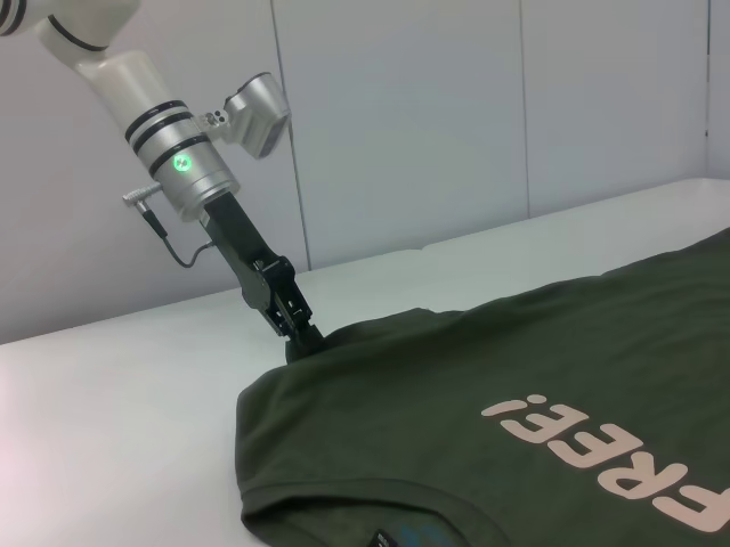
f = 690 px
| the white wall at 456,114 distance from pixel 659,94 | 40.8 cm |
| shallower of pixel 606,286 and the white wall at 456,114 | pixel 606,286 |
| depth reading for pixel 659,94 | 119.7 cm |
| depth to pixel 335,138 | 95.9 cm |
